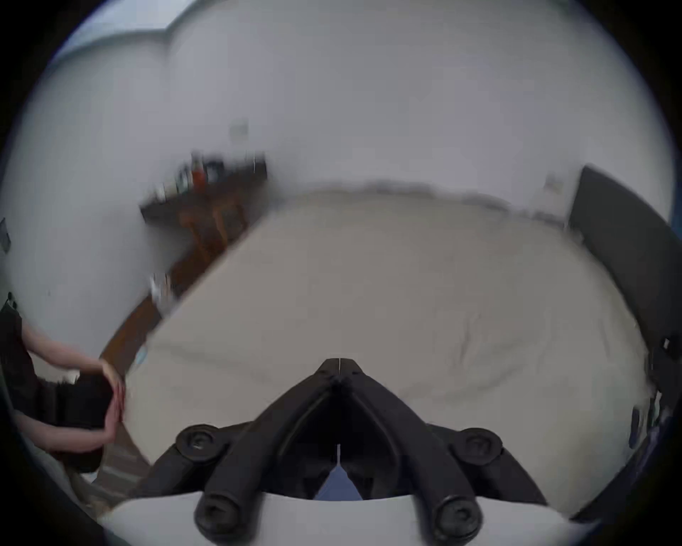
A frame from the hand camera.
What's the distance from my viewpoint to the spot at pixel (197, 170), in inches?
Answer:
49.5 inches
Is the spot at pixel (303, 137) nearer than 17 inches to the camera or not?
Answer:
no
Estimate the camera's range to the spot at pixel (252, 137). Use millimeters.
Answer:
1121 millimeters
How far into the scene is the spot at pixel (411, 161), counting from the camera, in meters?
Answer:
1.001 meters
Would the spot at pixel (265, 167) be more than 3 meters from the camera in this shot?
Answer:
no
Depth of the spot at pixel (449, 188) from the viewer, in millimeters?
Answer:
1025 millimeters
